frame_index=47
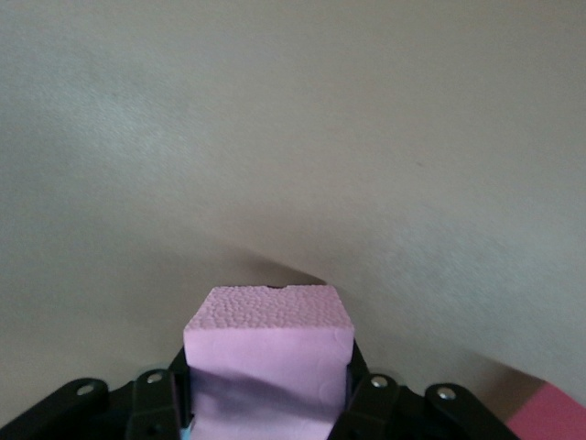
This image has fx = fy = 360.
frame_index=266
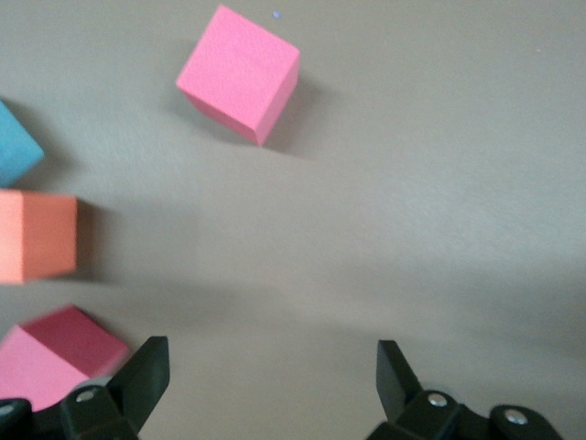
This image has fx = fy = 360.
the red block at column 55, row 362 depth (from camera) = 0.234 m
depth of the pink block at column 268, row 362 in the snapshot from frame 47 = 0.125 m
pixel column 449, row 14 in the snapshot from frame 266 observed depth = 0.289 m
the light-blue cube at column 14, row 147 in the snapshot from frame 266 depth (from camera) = 0.254 m
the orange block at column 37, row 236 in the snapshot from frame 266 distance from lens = 0.244 m
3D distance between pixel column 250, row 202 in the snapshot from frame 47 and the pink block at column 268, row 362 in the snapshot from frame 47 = 0.081 m
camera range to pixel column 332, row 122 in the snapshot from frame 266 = 0.290 m
